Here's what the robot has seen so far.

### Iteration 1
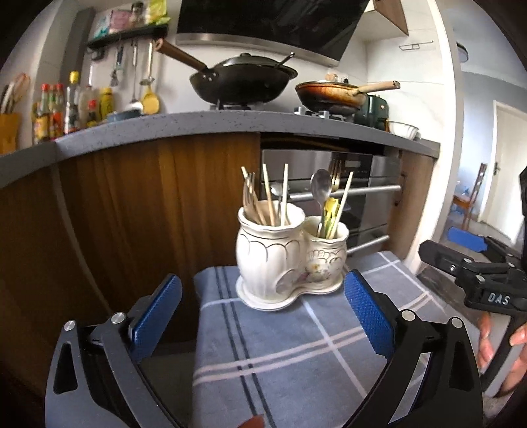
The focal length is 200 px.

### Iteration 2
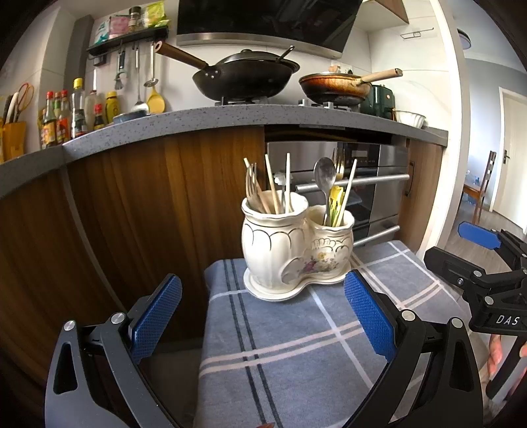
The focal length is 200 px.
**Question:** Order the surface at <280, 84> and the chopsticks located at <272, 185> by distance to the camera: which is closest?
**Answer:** the chopsticks located at <272, 185>

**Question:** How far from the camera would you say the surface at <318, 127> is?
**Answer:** approx. 57.9 cm

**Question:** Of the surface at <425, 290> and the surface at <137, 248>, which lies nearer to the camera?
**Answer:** the surface at <425, 290>

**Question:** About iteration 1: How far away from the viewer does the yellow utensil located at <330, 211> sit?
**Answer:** approx. 31.7 cm

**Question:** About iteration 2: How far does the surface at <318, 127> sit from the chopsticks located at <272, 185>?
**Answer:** approx. 41.0 cm

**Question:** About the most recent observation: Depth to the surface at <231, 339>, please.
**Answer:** approx. 23.5 cm

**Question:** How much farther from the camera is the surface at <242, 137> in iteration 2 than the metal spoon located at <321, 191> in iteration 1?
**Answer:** 10.2 cm

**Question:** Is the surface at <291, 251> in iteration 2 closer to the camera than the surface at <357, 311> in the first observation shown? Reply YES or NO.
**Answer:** NO

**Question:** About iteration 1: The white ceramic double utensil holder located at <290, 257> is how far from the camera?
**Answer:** approx. 24.2 cm

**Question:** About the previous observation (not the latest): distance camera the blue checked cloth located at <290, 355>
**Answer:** approx. 22.0 cm

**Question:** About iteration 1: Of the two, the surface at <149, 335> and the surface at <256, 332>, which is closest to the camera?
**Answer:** the surface at <149, 335>

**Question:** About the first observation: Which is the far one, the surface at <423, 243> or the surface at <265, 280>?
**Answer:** the surface at <265, 280>

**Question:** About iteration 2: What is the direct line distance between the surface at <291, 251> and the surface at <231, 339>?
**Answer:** approx. 14.5 cm

